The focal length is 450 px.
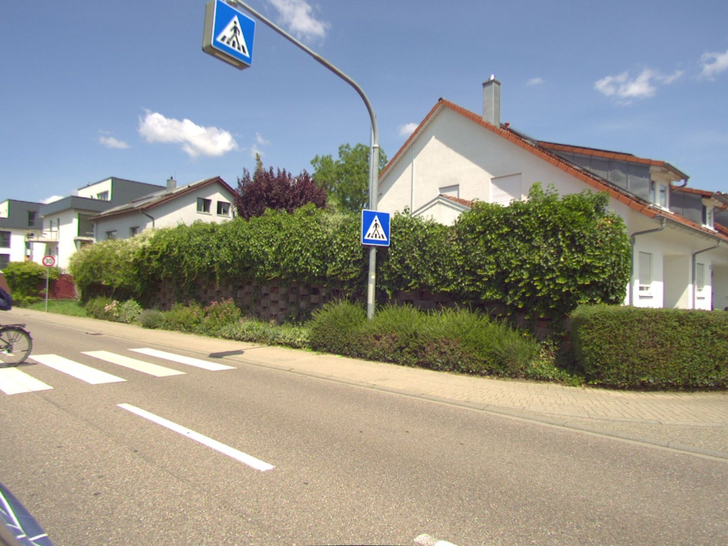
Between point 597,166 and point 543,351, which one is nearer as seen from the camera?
point 543,351

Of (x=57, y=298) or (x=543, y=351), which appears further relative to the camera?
(x=57, y=298)

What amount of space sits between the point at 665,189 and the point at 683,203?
410 centimetres

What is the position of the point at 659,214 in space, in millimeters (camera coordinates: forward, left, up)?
(11445, -7415, 1428)

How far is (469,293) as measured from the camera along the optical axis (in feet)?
30.0

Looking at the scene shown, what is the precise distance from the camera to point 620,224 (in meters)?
7.86

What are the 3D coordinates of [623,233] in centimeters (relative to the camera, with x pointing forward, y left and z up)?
(768, -437, 64)

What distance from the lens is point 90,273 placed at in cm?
2146

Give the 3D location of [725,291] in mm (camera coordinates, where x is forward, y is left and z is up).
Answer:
(22504, -17823, -893)

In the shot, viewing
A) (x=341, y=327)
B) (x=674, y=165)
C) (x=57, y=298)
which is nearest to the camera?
(x=341, y=327)

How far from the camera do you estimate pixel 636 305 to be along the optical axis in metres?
7.42

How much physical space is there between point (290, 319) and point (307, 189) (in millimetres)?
7380

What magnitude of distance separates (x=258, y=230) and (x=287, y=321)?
2742mm

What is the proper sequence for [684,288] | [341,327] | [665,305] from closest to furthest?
[665,305], [341,327], [684,288]

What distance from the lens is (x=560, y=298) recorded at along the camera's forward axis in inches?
312

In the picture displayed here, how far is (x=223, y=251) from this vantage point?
14.5 metres

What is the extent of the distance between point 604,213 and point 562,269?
1208 millimetres

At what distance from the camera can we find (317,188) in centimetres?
2025

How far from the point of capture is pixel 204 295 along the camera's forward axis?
1626 cm

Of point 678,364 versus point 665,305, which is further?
point 665,305

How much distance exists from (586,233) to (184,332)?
1211 cm

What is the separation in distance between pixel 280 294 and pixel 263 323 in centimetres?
121

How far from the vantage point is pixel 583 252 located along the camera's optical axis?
304 inches
